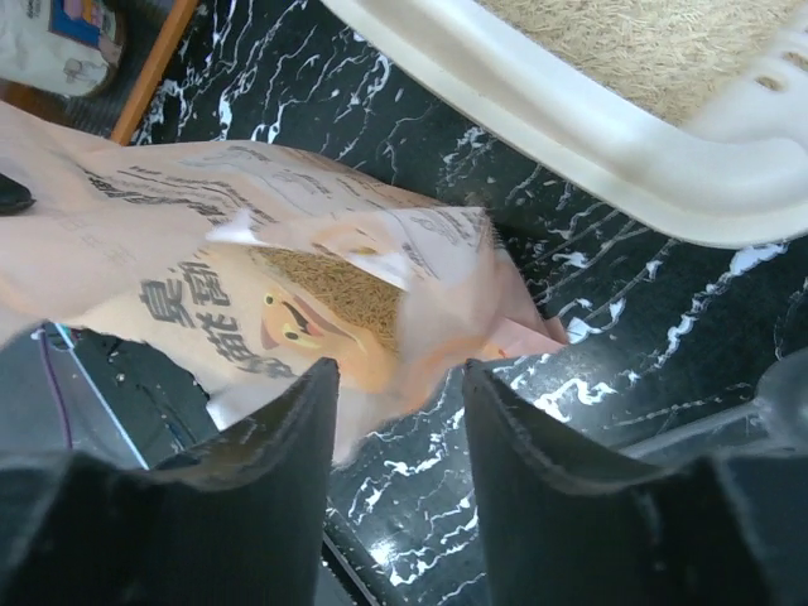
In the picture, is moving to the tan litter located at [663, 53] from the centre a move away from or towards the left edge? Away from.
Would an arrow drawn from the gripper pointing away from the translucent scoop located at [773, 422] aim to the left or right? Left.
Suppose a robot must pull the translucent scoop located at [773, 422], not push it, so it ends up further off-centre in the image. Which side of the translucent scoop located at [773, 422] should the gripper hold, right or left? Right.
To turn away from the tan litter located at [663, 53], should the wrist camera pan right or left? Left.
